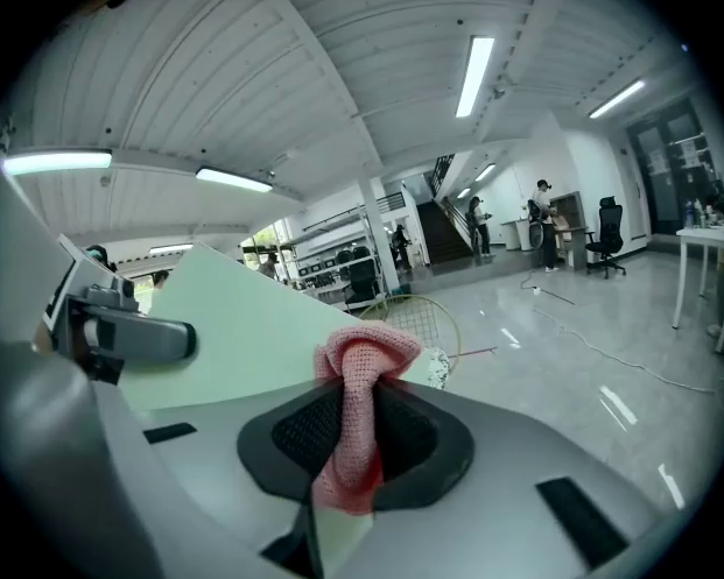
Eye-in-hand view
The point at (371, 160) lies at roughly 3.0 meters from the camera.
Taking depth into account, the point at (373, 213) and the point at (371, 160) are 1.1 meters apart.
Of the point at (465, 296) and the point at (373, 213), nearest the camera position is the point at (465, 296).
Relative to the camera, the point at (428, 145) sits at a depth of 2.7 meters.
Seen from the camera, the point at (348, 150) lies at a depth of 2.5 meters.
In camera coordinates, the point at (524, 291) has a depth of 2.1 meters.
The point at (310, 274) has a depth from the camera of 3.5 meters.
